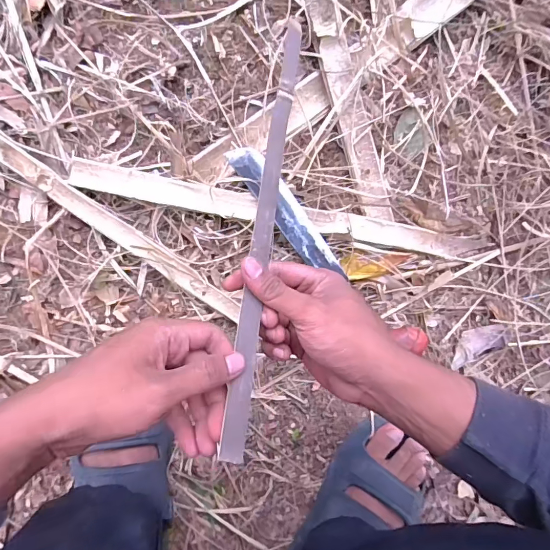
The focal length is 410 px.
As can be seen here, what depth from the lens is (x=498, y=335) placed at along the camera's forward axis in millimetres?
563

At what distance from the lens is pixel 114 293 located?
51.5cm

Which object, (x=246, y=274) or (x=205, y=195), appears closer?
(x=246, y=274)

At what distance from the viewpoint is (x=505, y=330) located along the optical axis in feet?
1.87

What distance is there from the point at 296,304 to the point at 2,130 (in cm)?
43.2

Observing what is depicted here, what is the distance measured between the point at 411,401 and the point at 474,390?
44 mm

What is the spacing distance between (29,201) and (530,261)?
25.81 inches

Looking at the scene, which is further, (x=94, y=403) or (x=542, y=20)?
(x=542, y=20)

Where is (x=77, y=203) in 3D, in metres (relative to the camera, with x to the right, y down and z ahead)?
(-0.233, -0.085, 0.477)

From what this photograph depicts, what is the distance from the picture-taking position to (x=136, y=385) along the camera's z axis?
0.23m

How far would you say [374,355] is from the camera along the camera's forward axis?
0.936ft

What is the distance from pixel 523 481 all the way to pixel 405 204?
358 mm

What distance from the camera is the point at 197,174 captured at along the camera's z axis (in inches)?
20.13

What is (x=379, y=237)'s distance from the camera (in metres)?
0.55

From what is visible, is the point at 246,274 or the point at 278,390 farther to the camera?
the point at 278,390

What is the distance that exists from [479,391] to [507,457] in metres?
0.04

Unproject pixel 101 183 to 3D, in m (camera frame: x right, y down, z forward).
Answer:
(-0.206, -0.108, 0.481)

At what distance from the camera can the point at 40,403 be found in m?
0.22

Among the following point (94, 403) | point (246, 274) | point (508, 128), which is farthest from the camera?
point (508, 128)

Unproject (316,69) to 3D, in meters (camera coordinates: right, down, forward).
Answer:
(0.052, -0.258, 0.515)

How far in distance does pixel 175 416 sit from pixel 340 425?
0.32m

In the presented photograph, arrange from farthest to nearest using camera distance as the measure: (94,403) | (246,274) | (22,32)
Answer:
(22,32) → (246,274) → (94,403)

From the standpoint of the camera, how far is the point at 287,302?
0.29 metres
